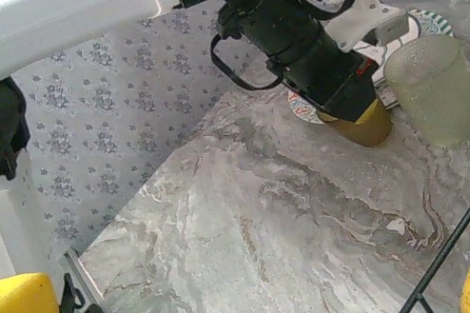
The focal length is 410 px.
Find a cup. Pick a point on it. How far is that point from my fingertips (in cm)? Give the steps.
Where the fingertips would meet: at (258, 289), depth ≈ 9.3 cm
Cup: at (427, 77), depth ≈ 40.4 cm
Ahead = object depth − fingertip depth = 40.4 − 9.3 = 31.1 cm
Right of the fingertips ≈ 16.9 cm
Down from the fingertips ≈ -9.0 cm
Straight-line distance = √(ahead² + right² + down²) = √(31.1² + 16.9² + (-9.0)²) = 36.5 cm
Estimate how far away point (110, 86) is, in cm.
81.2
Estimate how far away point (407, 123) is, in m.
0.54
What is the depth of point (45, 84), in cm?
74.4
